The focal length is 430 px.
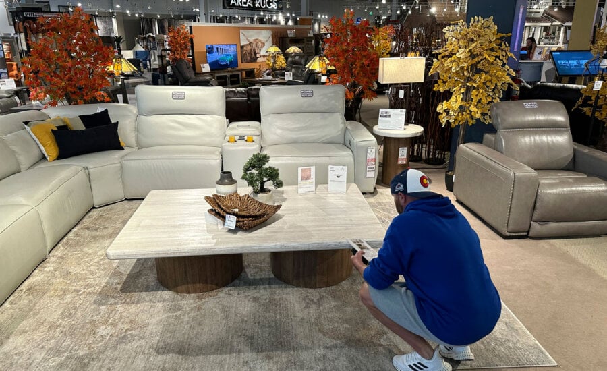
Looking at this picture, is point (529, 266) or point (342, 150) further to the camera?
point (342, 150)

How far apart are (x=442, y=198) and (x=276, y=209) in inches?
45.7

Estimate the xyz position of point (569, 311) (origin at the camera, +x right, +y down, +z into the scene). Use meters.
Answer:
(1.47, 0.70, 2.37)

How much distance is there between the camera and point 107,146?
12.9 ft

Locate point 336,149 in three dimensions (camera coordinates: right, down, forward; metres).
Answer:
(0.31, -0.33, 3.98)

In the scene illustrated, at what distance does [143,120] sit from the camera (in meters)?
4.24

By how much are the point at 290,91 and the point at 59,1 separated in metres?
14.2

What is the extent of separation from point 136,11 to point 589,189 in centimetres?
1726

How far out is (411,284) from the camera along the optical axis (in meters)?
1.66

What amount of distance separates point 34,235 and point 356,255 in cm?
210

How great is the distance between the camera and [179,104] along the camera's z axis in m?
4.25

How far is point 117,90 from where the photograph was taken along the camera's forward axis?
6.61 metres

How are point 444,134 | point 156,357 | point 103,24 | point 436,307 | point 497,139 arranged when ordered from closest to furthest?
point 436,307 < point 156,357 < point 497,139 < point 444,134 < point 103,24

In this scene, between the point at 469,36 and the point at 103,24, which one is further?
the point at 103,24

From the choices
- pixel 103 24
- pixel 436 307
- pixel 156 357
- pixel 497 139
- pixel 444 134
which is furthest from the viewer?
pixel 103 24

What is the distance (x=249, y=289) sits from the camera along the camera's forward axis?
2.59 m

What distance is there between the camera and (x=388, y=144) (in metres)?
4.27

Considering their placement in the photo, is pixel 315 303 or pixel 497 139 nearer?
pixel 315 303

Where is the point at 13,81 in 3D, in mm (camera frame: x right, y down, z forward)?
(-2879, -1033, 4258)

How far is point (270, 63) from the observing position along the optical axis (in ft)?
31.0

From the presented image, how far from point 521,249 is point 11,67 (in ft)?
26.1

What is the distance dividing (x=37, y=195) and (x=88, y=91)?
7.03ft

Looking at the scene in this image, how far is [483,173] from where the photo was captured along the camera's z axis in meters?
3.32
